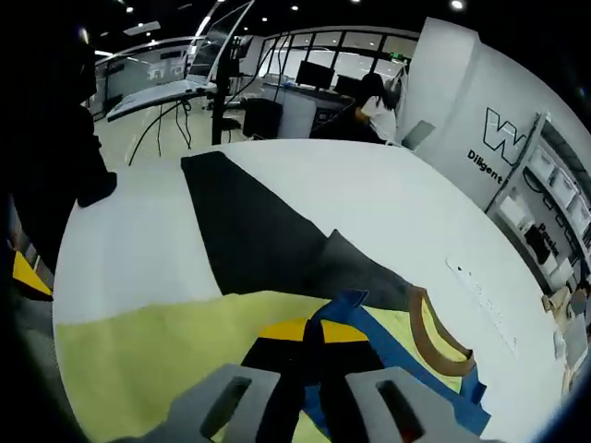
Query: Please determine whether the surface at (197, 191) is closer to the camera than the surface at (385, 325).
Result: no
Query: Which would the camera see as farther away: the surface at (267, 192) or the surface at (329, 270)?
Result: the surface at (267, 192)
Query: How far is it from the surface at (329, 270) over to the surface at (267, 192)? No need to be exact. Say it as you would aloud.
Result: fifteen centimetres
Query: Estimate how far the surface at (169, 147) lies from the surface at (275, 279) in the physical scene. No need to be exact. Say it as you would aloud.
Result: two hundred fifty-one centimetres
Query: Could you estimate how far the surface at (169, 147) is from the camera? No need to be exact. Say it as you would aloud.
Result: one hundred seventy-seven centimetres
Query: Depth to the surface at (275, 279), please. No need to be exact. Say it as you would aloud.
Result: eighteen centimetres
